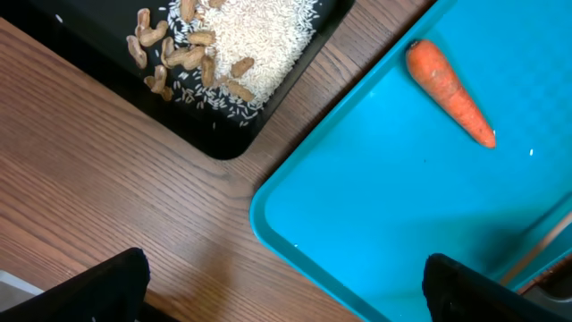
Along where the gripper points, the separation between its tips and the black tray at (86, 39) is 0.205 meters.
For the tool tip to get to the carrot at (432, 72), move it 0.121 meters right, 0.033 meters up and 0.179 meters forward.
The end effector points straight at the black tray after shifting 0.178 meters left and 0.057 meters up.
